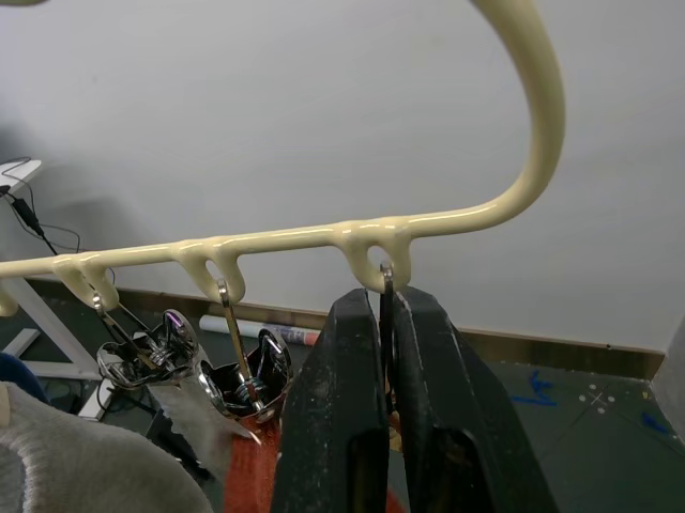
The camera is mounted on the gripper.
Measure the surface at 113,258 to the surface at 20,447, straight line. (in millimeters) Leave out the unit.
135
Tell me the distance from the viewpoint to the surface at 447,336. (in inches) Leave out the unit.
2.9
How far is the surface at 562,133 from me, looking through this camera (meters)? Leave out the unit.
0.071
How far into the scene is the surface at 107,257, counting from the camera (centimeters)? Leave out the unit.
11.6
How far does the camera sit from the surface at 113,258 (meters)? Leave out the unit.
0.117
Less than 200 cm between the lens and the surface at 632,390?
Yes
